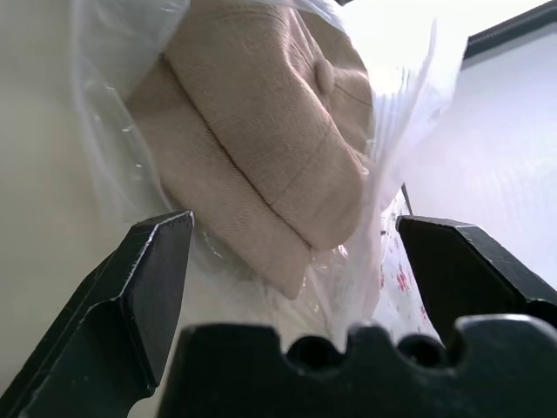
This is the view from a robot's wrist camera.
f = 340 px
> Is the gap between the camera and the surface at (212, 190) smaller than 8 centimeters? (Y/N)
N
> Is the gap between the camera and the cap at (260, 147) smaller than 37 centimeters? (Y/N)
Y
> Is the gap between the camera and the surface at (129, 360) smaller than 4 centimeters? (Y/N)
N
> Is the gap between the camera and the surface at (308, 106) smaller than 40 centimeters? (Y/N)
Y
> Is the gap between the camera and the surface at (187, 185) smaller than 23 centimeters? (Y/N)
Y
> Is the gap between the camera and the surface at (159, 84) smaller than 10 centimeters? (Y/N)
N
